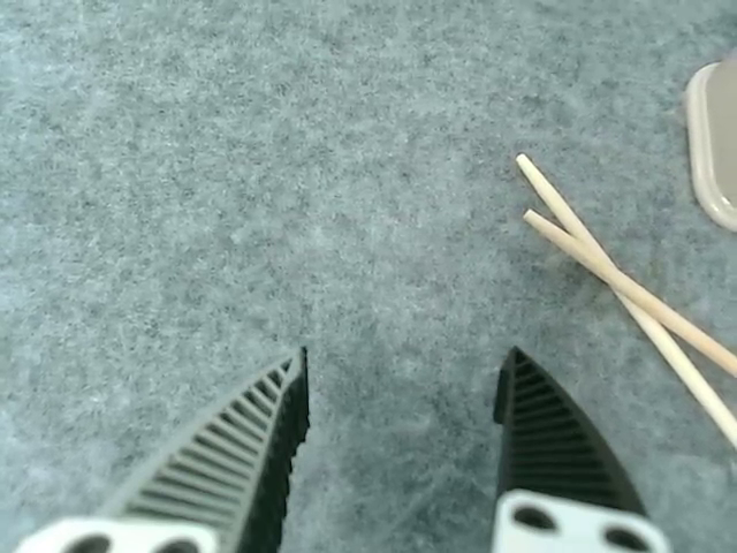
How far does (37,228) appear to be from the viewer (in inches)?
6.37

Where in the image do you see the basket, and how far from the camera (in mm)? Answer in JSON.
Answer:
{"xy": [721, 138], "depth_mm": 160}

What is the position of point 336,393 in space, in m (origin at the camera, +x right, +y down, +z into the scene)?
(-0.009, 0.033, 0.152)

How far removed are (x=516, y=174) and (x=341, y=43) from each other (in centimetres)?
7.4

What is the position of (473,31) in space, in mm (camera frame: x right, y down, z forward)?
(36, -85, 178)

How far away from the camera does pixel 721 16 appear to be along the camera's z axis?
0.180 meters

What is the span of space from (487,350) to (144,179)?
120 mm

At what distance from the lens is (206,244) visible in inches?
6.34

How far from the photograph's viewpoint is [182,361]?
153 millimetres

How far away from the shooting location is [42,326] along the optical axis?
0.509 feet

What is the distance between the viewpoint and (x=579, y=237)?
15.9cm

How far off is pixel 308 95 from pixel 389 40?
0.034m

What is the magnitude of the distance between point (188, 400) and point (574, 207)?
0.432 ft

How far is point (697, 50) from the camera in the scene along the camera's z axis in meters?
0.177

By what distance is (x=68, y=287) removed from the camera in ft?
0.518
